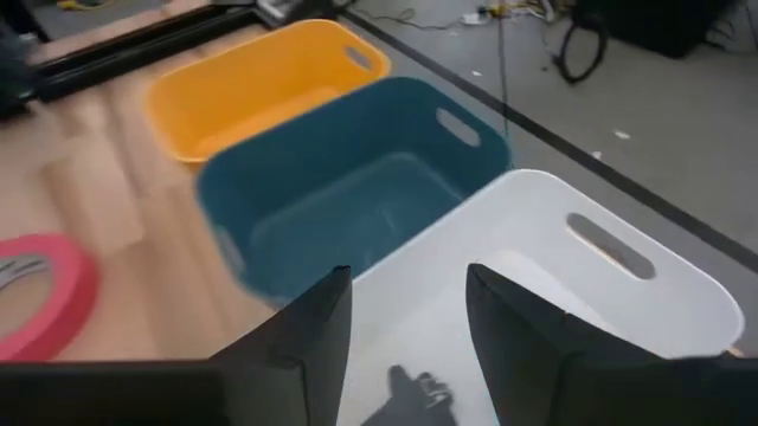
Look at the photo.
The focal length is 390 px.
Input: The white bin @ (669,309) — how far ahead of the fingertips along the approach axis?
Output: 7.9cm
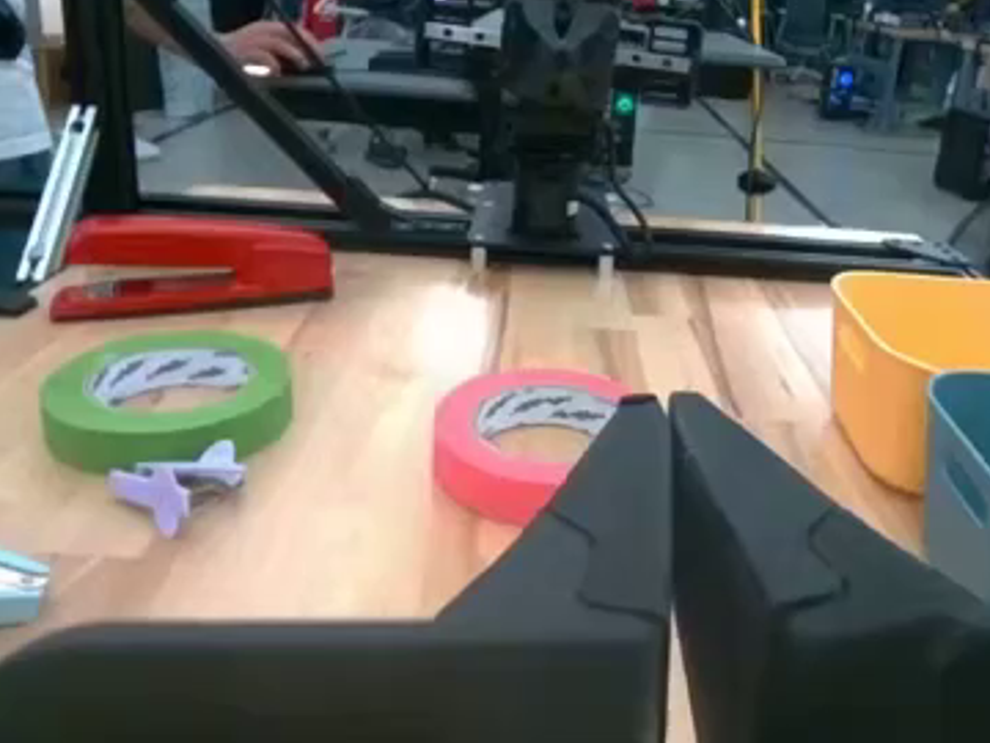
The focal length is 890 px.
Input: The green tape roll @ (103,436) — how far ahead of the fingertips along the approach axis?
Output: 26.6cm
